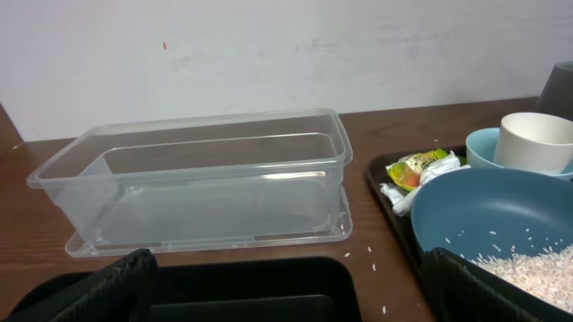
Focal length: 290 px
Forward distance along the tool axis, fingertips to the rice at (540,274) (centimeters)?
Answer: Approximately 11.5 cm.
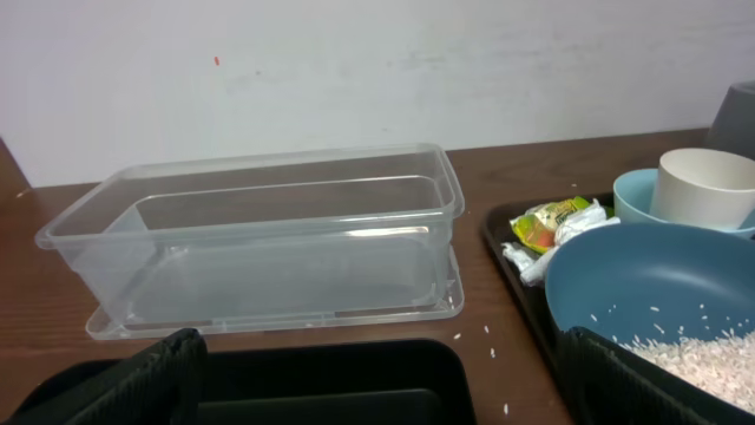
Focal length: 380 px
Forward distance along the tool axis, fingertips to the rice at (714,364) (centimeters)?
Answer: Approximately 11.3 cm.
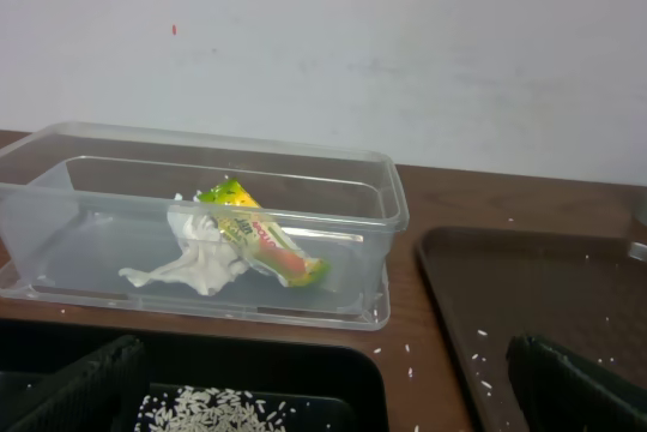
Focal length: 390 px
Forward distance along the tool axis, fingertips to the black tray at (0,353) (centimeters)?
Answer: Approximately 11.5 cm.
